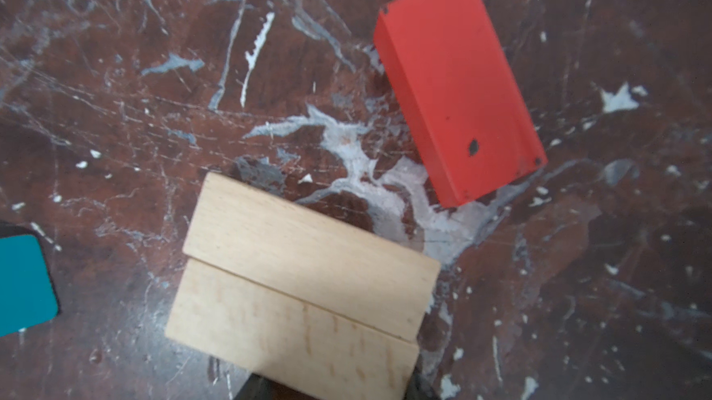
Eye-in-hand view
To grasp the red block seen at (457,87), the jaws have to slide right.
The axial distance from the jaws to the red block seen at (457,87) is 2.7 cm.
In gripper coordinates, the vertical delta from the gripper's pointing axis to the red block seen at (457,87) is 8.3 cm up.
